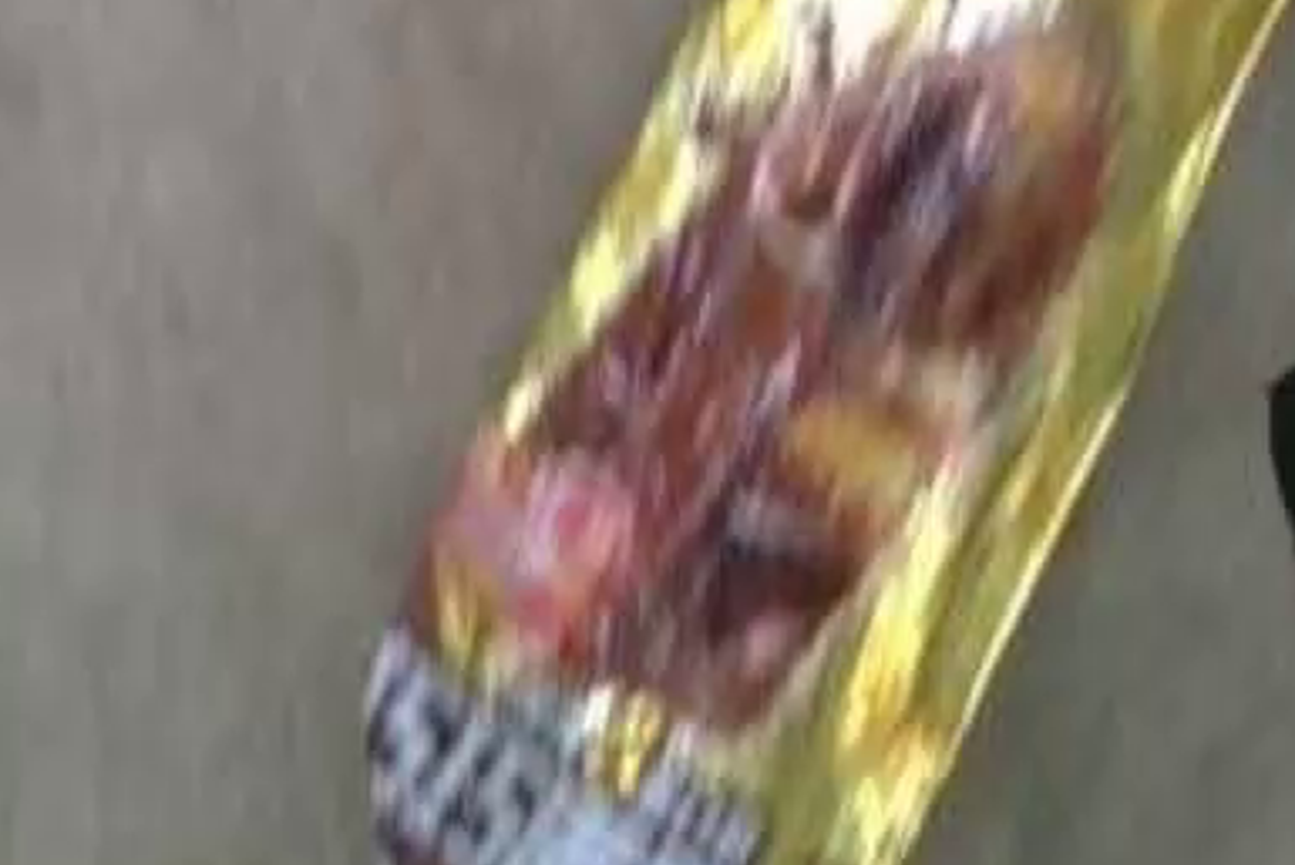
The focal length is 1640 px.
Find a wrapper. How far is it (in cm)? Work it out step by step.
Pixel: (765, 499)
Opposite edges: (614, 186), (1110, 420)
Apparent size = √((1110 - 614)² + (420 - 186)²) = 548 px
True size ≈ 6.9 cm
Distance from the camera = focal length × true size / apparent size = 1640 × 6.9 / 548 = 20.6 cm
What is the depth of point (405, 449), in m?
0.239
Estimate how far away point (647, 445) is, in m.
0.217
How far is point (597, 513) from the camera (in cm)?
21.8
